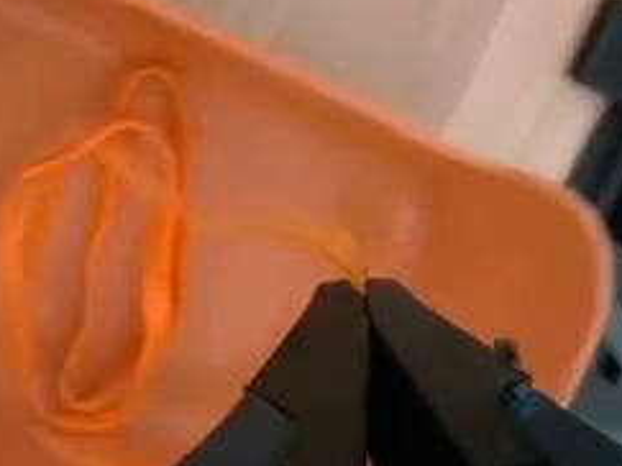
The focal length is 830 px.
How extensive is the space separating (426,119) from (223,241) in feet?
0.200

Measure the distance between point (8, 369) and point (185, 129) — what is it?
0.217 feet

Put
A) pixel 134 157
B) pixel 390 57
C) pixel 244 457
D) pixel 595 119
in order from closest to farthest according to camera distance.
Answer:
1. pixel 244 457
2. pixel 134 157
3. pixel 390 57
4. pixel 595 119

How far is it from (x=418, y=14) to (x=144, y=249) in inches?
3.43

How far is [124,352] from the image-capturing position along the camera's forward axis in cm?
19.3

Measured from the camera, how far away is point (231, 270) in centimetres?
20.0

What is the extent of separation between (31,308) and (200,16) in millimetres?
75

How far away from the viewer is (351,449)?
6.4 centimetres

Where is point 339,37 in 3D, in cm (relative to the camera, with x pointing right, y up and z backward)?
(0.7, 4.7, -19.6)

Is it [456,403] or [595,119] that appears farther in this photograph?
[595,119]

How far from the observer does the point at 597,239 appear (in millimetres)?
164

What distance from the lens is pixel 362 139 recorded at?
0.642 ft

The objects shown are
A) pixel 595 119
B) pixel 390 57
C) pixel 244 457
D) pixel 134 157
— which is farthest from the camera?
pixel 595 119

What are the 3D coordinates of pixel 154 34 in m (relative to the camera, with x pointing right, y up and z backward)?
(-0.032, 0.041, -0.168)

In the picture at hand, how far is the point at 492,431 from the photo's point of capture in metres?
0.067

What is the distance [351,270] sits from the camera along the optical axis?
0.699 ft

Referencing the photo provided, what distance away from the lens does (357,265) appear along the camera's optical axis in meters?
0.213

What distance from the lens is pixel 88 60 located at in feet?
0.566

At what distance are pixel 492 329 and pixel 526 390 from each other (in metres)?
0.115

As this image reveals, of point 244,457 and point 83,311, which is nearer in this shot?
point 244,457

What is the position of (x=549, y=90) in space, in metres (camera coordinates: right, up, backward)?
(0.064, 0.038, -0.224)

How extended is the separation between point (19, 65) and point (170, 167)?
3.9 cm

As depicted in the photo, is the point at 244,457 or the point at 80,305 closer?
the point at 244,457
